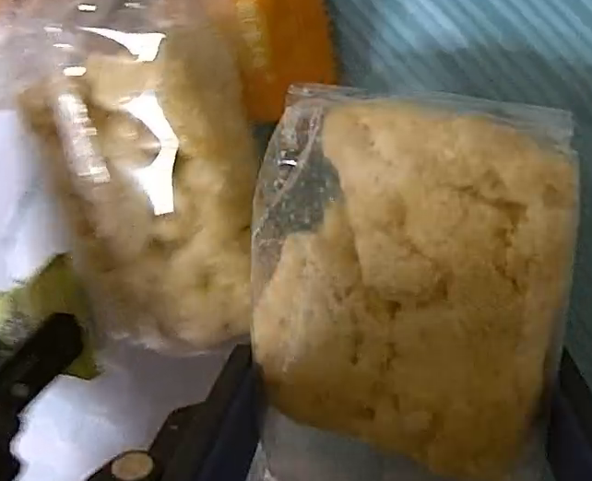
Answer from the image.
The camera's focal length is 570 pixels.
**Question:** Please report the distance between the lens and the point at column 181, row 449. In m, please.
**Answer:** 0.086 m

**Question:** Taking depth into account, what's the distance between the point at column 436, row 259 and the point at column 181, row 449, in m?
**Answer:** 0.055 m

**Question:** For this image, determine the depth of the point at column 373, row 336. In m, please.
**Answer:** 0.102 m

**Question:** the depth at the point at column 226, row 429, in m?
**Answer:** 0.093 m

**Question:** Estimate the distance between the camera and the point at column 468, row 127. In m, please.
**Answer:** 0.096 m

**Question:** depth of the point at column 261, row 346
In m, please.
**Answer:** 0.112 m

**Question:** The point at column 159, row 93: more than 0.3 m from the lens or not? (Y/N)
**Answer:** N

